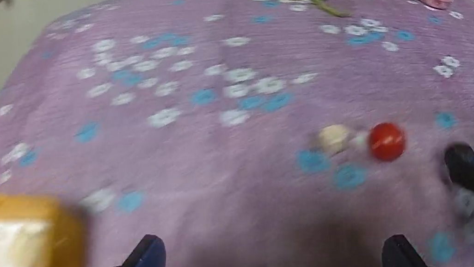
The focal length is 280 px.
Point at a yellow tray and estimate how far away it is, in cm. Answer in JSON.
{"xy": [67, 230], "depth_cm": 15.3}
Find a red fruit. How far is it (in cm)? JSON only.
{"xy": [386, 140], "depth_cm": 19.0}
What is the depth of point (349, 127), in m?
0.227
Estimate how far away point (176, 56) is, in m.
0.295
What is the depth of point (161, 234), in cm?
17.8
